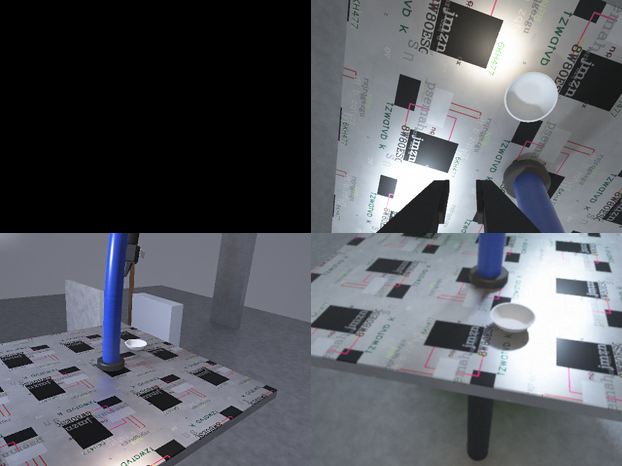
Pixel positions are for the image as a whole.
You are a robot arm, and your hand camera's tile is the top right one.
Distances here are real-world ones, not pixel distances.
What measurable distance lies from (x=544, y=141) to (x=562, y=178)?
0.321 ft

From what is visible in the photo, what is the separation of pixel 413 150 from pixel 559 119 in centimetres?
28.0

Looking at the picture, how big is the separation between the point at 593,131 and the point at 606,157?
6.5 centimetres

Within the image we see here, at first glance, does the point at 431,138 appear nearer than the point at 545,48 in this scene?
No

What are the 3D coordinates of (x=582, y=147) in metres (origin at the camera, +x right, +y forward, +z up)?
(0.216, 0.371, -0.058)

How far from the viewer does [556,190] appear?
16.28 inches

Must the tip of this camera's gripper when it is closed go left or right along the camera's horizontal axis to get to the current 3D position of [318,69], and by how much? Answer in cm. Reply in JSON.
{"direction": "left", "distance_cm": 87.1}

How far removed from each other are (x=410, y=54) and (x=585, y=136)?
338 mm

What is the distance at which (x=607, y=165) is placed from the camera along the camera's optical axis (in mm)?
383

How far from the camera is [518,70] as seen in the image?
0.322 m

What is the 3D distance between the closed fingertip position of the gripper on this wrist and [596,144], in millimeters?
367

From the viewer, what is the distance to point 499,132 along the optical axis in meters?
0.367

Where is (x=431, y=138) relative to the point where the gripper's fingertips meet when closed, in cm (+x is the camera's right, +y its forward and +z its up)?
(-6.4, 28.9, -1.1)

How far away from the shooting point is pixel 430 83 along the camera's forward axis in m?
0.338

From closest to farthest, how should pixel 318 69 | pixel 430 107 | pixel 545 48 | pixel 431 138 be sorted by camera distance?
pixel 545 48, pixel 430 107, pixel 431 138, pixel 318 69

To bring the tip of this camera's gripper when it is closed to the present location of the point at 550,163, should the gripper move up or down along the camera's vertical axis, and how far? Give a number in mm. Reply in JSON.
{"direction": "down", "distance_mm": 61}

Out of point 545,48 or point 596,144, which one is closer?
point 545,48

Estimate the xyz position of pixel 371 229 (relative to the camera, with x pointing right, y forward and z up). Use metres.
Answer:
(-0.235, 0.491, -0.279)

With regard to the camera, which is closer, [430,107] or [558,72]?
[558,72]

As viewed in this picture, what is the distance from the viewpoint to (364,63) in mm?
331

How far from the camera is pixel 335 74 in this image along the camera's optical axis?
117.5 centimetres

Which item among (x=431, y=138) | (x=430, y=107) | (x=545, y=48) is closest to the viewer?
(x=545, y=48)

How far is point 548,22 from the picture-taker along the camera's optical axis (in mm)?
292

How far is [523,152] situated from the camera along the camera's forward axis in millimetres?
382

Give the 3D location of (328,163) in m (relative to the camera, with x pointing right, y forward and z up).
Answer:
(-1.003, 1.439, -0.342)

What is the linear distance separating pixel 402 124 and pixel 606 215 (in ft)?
1.560

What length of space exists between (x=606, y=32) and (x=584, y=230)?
421mm
